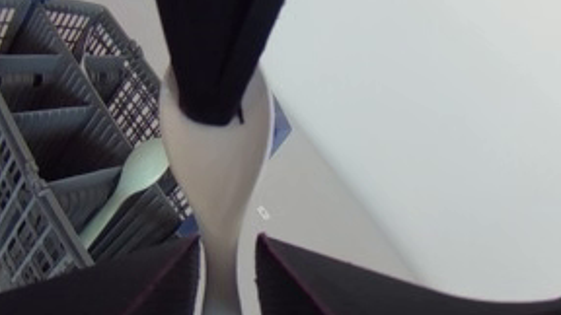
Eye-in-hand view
Prompt: Quick sanity check: the spot at (347, 201) more than 170 cm out from the camera?
Response: no

Prompt: Is it the spot at (49, 201) or the spot at (135, 193) that's closer to the camera?
Response: spot at (49, 201)

Prompt: Compute the depth of the spot at (466, 222) in camera coordinates. In cm, please. Number only.
Response: 70.4

Prompt: What's the depth of the spot at (57, 247) in this frame? In cm, please. Number only.
Response: 19.9

Prompt: The spot at (14, 37) — depth? In cm, please. Number only.
Response: 29.7

Prompt: Determine whether the spot at (6, 30) is located at a distance greater than 45 cm from the camera.
Response: no

